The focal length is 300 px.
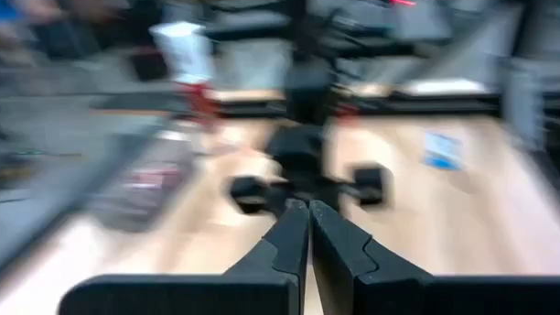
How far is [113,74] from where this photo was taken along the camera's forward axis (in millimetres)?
4528

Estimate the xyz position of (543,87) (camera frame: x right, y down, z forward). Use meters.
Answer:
(0.533, -0.141, 0.591)

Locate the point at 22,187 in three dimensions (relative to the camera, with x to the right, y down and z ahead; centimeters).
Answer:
(-207.5, 24.0, 237.0)

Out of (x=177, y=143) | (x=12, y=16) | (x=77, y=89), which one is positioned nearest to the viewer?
(x=177, y=143)

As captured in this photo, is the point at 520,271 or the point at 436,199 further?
the point at 436,199

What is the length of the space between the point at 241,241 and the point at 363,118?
0.383m

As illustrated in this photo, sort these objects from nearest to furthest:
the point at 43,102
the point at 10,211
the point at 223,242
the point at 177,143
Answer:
1. the point at 223,242
2. the point at 177,143
3. the point at 10,211
4. the point at 43,102

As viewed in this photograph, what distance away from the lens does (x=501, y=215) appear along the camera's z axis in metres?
0.380

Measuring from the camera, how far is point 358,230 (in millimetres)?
80

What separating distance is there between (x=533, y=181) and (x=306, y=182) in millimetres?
346

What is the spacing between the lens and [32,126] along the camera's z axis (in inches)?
131.10

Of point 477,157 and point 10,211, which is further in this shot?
point 10,211

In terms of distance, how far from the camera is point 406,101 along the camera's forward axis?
2.096 feet

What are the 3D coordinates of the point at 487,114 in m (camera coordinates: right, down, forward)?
(0.404, -0.085, 0.572)

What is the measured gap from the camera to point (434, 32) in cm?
83.6

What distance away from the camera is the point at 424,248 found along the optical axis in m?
0.359

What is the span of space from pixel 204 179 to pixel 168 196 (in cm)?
8.3

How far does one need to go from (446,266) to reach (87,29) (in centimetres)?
558.1

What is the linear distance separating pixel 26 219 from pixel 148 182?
7.000 feet

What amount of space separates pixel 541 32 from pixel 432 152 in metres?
0.247

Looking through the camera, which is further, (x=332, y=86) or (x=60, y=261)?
(x=60, y=261)

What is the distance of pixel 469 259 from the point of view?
33.6 centimetres

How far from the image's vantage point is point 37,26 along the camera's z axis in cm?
382.6
